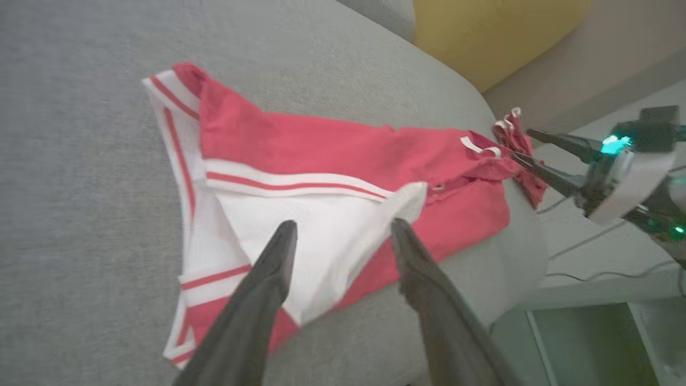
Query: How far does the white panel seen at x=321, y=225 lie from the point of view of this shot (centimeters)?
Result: 18.0 centimetres
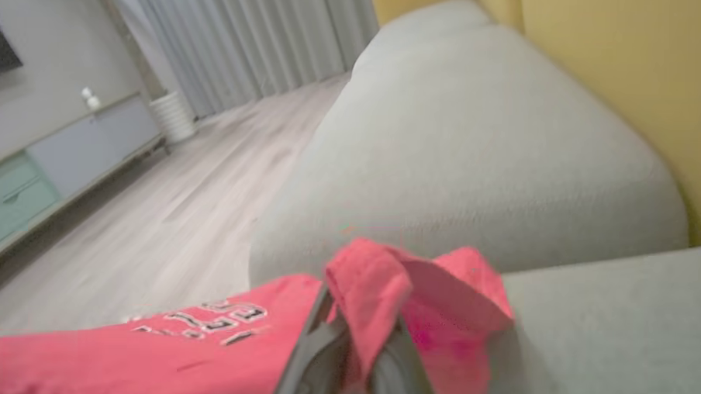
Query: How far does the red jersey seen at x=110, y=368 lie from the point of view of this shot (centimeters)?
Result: 17.8 centimetres
